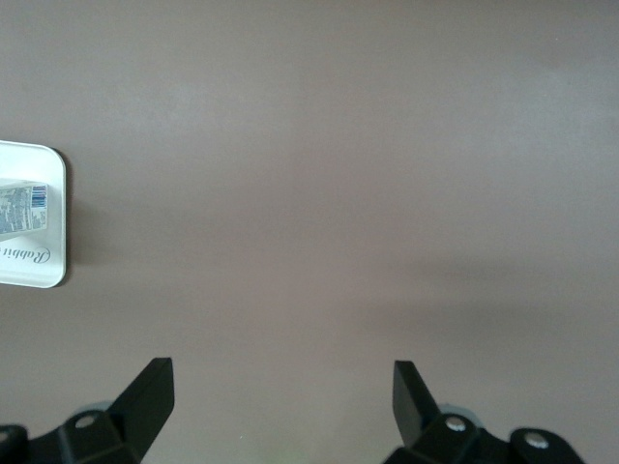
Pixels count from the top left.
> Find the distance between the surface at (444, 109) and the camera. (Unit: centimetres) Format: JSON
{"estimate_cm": 53.4}
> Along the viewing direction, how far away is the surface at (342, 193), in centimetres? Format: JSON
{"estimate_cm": 55.8}
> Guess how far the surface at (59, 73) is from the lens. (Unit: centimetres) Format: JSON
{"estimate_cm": 53.6}
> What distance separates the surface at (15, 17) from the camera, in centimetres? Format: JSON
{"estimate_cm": 52.4}
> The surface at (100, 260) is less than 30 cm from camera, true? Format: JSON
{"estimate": false}
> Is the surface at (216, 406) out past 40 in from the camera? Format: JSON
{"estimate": false}
